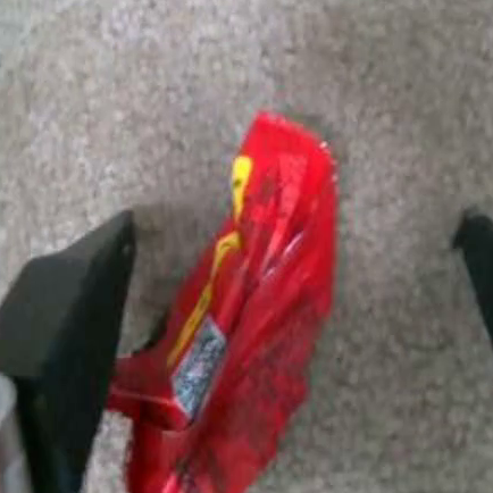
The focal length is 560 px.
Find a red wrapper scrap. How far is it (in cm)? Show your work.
Pixel: (209, 397)
Edges: (164, 329), (298, 405)
Span in the image = √((298 - 164)² + (405 - 329)²) = 154 px
Actual span ≈ 3.4 cm
Depth = focal length × actual span / span in the image = 560 × 3.4 / 154 = 12.4 cm
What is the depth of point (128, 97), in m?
0.137
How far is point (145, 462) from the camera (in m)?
0.120
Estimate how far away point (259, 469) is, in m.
0.126
